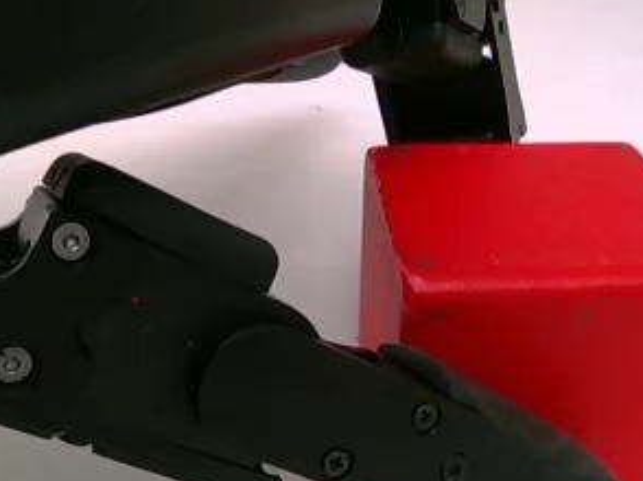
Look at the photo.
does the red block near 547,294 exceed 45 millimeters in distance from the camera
yes
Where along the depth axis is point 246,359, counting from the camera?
About 86 millimeters.
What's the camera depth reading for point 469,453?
Roughly 98 millimeters from the viewpoint.
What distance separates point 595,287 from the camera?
104 millimeters.
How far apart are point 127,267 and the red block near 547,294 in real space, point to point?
My estimate is 51 millimeters.
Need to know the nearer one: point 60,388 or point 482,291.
I'd say point 60,388.
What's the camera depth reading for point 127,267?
82 millimeters, roughly.
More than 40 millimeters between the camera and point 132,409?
yes
